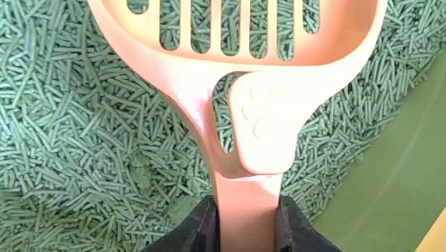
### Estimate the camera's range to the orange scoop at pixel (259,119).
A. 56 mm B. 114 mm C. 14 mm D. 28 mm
B

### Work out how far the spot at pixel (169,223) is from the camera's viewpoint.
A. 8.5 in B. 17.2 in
A

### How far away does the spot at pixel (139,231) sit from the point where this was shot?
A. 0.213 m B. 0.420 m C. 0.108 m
A

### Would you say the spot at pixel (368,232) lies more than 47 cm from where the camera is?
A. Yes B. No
B

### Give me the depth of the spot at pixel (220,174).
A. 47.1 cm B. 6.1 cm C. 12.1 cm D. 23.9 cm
C

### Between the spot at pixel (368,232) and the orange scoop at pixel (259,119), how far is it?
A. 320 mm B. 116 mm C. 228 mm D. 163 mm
B

